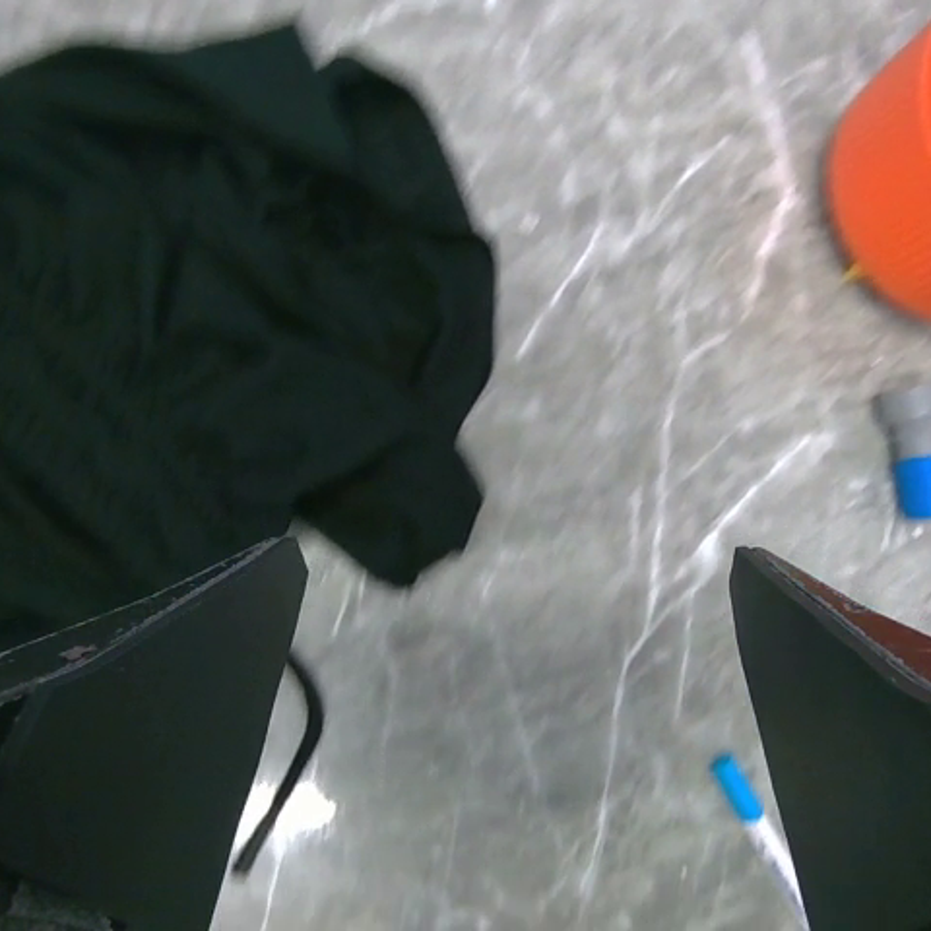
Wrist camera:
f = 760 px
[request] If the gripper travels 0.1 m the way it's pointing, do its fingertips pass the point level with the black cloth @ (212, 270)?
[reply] no
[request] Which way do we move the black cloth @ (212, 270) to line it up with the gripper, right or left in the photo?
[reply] right
